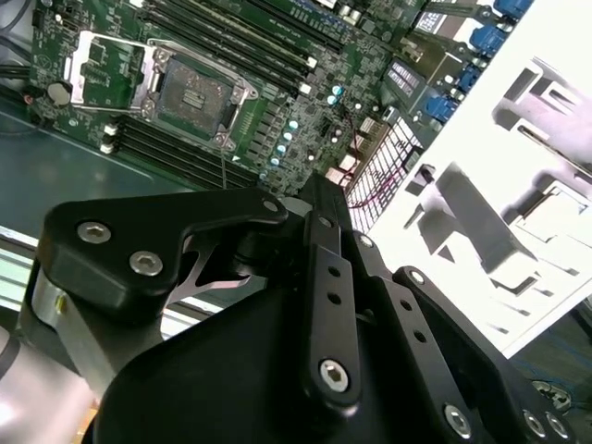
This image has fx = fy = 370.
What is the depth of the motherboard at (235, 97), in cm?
34.2
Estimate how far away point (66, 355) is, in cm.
8.1
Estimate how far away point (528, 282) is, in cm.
40.5
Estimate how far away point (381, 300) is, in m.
0.09
